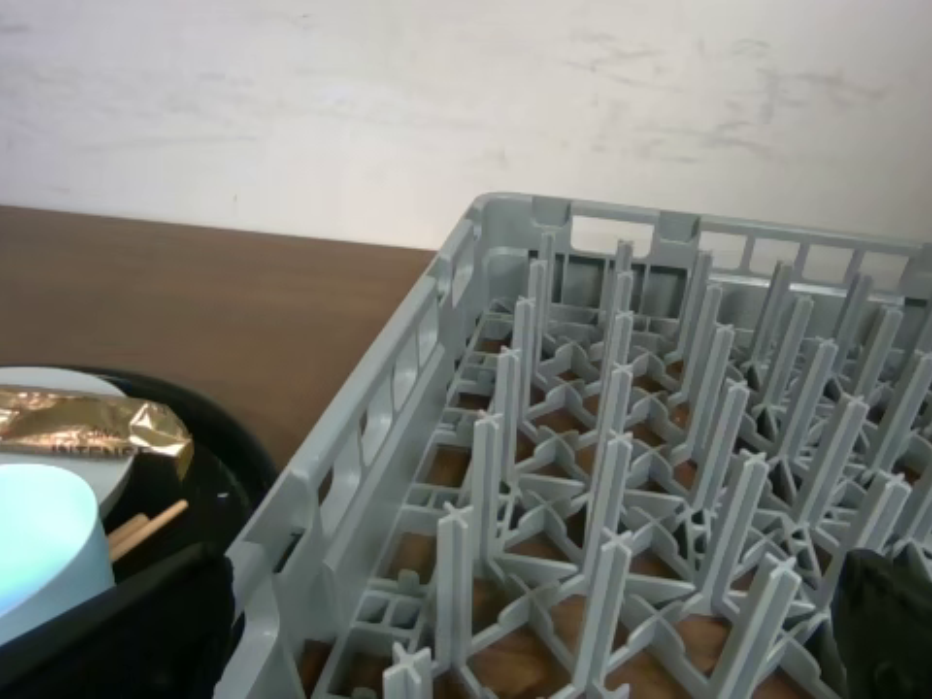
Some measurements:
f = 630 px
Distance to the camera of the blue cup, compared with the shiny golden-brown wrapper: closer.
As viewed by the camera, the gripper fingers sit, relative to the shiny golden-brown wrapper, on the right.
Looking at the blue cup, you'd find the gripper off to the right in this shot.
In image terms, the vertical direction the shiny golden-brown wrapper must move to reach the blue cup is down.
